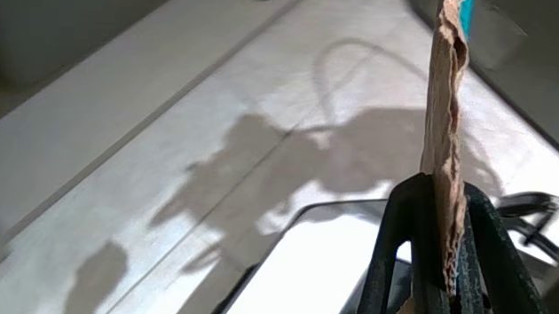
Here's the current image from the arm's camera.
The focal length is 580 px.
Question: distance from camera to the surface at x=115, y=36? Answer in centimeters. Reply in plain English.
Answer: From where the picture was taken, the surface at x=115, y=36 is about 88.1 cm away.

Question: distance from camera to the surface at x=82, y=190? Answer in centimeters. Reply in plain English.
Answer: From where the picture was taken, the surface at x=82, y=190 is about 82.9 cm away.

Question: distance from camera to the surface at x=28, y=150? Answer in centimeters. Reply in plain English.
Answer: From where the picture was taken, the surface at x=28, y=150 is about 80.7 cm away.

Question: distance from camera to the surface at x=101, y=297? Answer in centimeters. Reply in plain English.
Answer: From where the picture was taken, the surface at x=101, y=297 is about 78.6 cm away.

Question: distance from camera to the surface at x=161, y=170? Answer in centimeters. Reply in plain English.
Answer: From where the picture was taken, the surface at x=161, y=170 is about 87.5 cm away.

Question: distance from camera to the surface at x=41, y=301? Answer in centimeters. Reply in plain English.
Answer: From where the picture was taken, the surface at x=41, y=301 is about 77.0 cm away.

